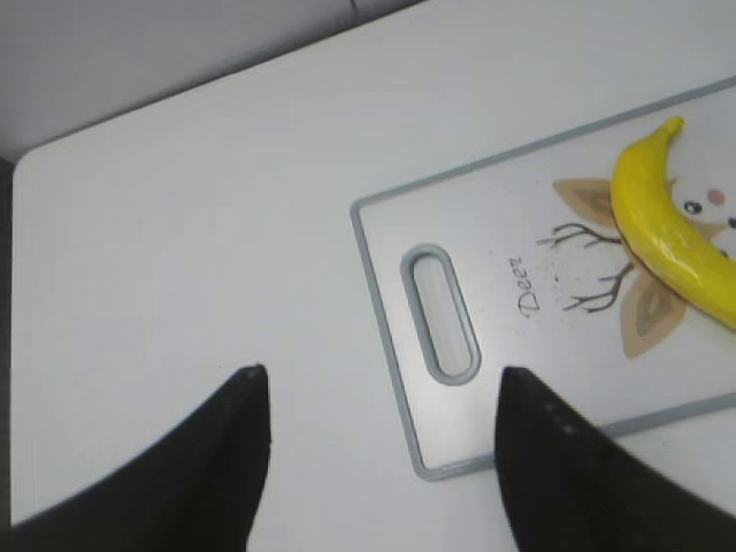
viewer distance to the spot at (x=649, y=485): 7.5 centimeters.
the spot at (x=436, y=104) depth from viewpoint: 49.8 centimeters.
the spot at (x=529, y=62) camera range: 48.8 centimeters.
